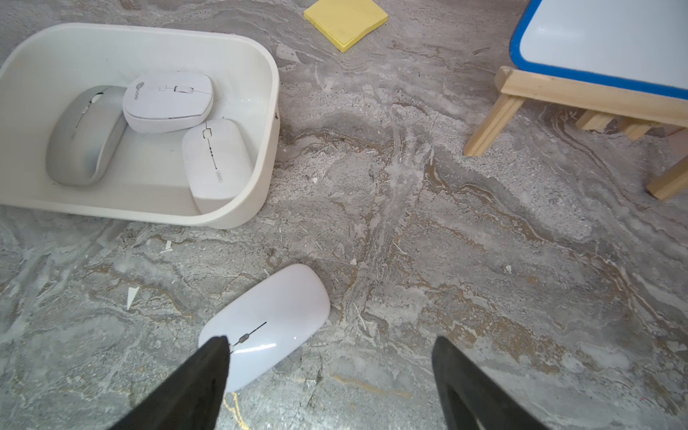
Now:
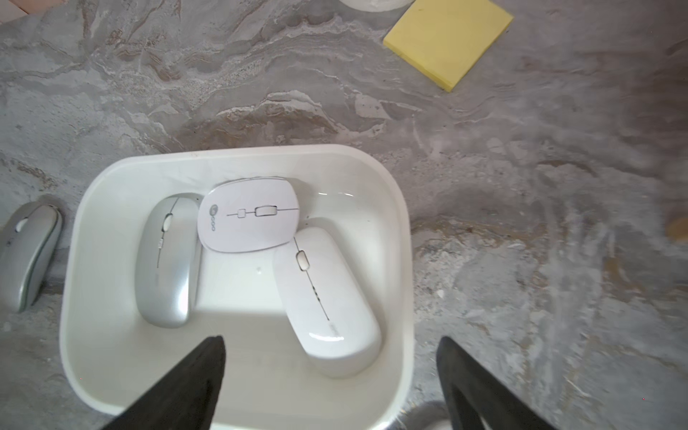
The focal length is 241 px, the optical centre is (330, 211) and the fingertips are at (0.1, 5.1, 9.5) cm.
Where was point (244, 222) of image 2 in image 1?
[163, 95]
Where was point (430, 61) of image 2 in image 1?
[331, 29]
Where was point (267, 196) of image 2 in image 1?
[187, 80]
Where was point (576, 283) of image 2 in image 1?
[407, 179]
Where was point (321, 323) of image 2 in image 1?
[210, 170]
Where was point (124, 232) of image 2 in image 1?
[51, 97]
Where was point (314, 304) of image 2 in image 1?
[207, 158]
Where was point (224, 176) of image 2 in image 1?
[155, 64]
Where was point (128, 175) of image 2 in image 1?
[69, 39]
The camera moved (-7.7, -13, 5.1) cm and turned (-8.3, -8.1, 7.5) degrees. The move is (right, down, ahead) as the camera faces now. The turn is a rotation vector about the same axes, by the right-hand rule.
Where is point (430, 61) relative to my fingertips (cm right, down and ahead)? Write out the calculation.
In image 1: (331, 29)
Lens distortion: small, but non-square pixels can throw off triangulation
Depth ≈ 21.5 cm
Right of the camera ≈ 9.0 cm
Down from the camera ≈ -12.6 cm
From the fingertips = (right, down, depth) - fingertips = (9.0, -12.6, 21.5) - (0.1, 5.1, 9.5) = (8.9, -17.7, 12.0) cm
Would closing now pinch that exact spot? no
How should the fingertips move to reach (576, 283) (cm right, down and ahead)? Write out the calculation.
In image 1: (407, 179)
Lens distortion: small
Corrected for the turn = (407, 179) rotated by (8.3, 8.1, -7.5) degrees = (442, 126)
Shift in y = 126 - 283 = -157 px
Pixels from centre = 126 - 211 = -85 px
Depth = (focal length * move down - pixels from centre * move ahead) / shift = (241 * (-13) - (-85) * 5.1) / (-157) = (-3133 - (-433.5)) / (-157) = -2699.5 / (-157) = 17.2 cm
Right of the camera ≈ 17.7 cm
Down from the camera ≈ 4.8 cm
From the fingertips = (right, down, depth) - fingertips = (17.7, 4.8, 17.2) - (0.1, 5.1, 9.5) = (17.6, -0.3, 7.7) cm
Would closing now pinch that exact spot? no
